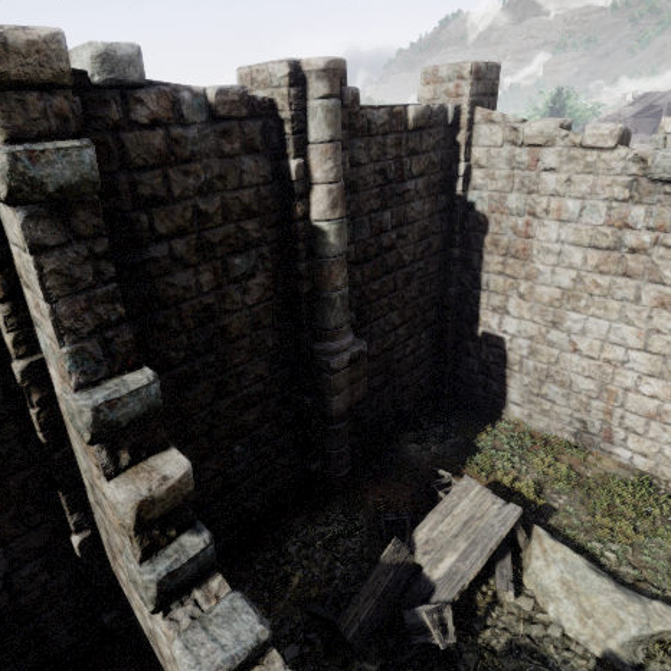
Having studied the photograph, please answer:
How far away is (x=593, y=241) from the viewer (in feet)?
30.3

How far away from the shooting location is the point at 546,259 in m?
10.0

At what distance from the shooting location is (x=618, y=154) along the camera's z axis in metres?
8.48

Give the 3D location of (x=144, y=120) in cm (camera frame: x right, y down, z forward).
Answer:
(-240, -272, 577)

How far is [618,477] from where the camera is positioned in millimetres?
9902

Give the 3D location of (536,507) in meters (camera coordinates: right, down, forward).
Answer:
(4.04, 3.44, 9.28)

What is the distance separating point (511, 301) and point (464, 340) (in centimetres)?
182

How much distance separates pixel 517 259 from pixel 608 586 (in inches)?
258

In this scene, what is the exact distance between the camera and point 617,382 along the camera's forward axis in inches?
387

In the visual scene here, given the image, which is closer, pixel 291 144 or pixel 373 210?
pixel 291 144

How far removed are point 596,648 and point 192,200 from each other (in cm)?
865

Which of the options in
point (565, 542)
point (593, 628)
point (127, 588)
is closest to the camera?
point (127, 588)

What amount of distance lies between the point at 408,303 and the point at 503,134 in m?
4.18

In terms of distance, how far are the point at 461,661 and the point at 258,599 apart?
3.39 m

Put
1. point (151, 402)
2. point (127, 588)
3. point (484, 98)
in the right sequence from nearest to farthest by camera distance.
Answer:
point (151, 402) → point (127, 588) → point (484, 98)

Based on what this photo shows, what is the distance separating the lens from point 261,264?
7.66m

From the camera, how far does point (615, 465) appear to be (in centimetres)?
1027

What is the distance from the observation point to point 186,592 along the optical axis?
5322 millimetres

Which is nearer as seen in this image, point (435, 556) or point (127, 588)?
point (127, 588)

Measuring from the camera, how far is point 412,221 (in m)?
10.2

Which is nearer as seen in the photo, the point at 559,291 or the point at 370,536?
the point at 370,536

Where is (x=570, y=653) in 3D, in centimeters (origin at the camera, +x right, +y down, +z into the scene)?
(339, 455, 668)

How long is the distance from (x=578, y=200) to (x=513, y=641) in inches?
313
